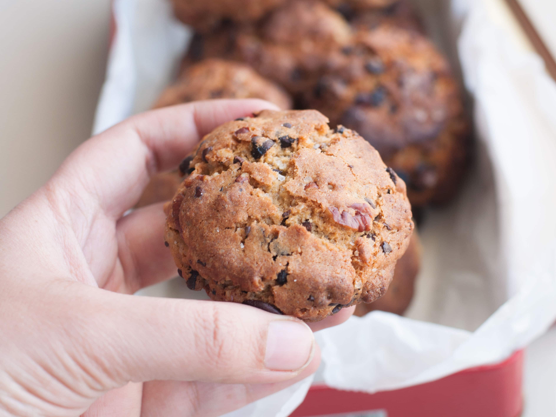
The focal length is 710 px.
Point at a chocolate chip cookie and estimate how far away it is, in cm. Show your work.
Pixel: (288, 216)
Edges: (169, 203), (411, 229)
Size in pixels = √((411 - 169)² + (229 - 203)²) = 243 px
True size ≈ 6.8 cm
Distance from the camera = focal length × true size / size in pixels = 710 × 6.8 / 243 = 19.9 cm
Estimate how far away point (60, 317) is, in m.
0.18
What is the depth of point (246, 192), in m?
0.20
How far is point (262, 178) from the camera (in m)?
0.20
